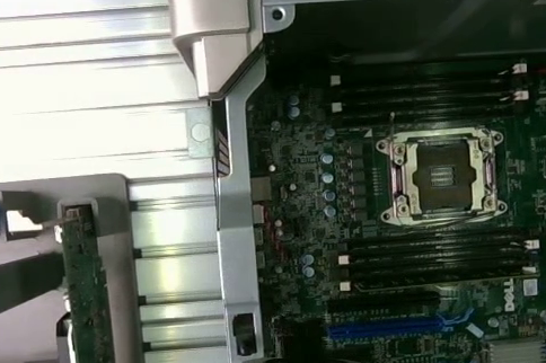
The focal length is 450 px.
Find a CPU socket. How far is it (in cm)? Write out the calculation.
Location: (443, 167)
Edges: (391, 179), (494, 173)
Size in the image = √((494 - 391)² + (179 - 173)²) = 103 px
True size ≈ 8.2 cm
Depth = focal length × true size / size in the image = 450 × 8.2 / 103 = 35.8 cm
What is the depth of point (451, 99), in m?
0.348
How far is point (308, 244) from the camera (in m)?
0.352
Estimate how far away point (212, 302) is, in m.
0.370
